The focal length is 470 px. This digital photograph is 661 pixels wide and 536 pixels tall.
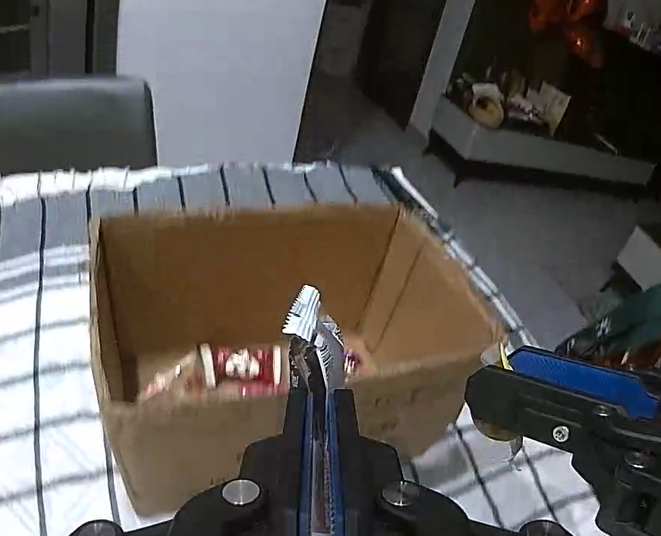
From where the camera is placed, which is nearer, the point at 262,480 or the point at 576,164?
the point at 262,480

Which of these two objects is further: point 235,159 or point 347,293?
point 235,159

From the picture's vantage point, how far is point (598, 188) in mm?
2945

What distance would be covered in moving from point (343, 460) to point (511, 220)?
242.1 cm

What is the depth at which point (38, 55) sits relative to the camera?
1223 millimetres

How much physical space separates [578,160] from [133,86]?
9.026ft

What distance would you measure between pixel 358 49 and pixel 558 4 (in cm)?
163.8

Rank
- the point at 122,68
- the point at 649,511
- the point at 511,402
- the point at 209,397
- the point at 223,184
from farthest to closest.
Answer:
the point at 122,68, the point at 223,184, the point at 209,397, the point at 511,402, the point at 649,511

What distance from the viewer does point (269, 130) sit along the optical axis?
58.11 inches

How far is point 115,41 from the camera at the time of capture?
1.10 m

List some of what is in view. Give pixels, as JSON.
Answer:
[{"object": "open cardboard box", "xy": [248, 437]}]

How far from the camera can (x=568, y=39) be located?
2.13 meters

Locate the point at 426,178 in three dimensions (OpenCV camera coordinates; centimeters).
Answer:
(51.6, -48.0, 243.4)

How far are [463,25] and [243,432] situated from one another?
8.547ft

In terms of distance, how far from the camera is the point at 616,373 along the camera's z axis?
0.14 meters

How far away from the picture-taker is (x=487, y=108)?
220.1 centimetres

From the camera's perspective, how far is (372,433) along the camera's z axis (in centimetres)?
27.9

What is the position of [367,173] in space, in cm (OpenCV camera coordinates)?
(5.8, -14.7, 72.0)
